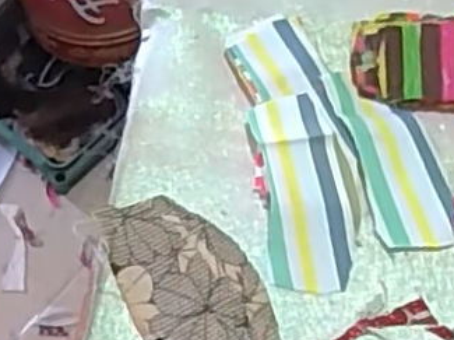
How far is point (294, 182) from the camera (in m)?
0.55
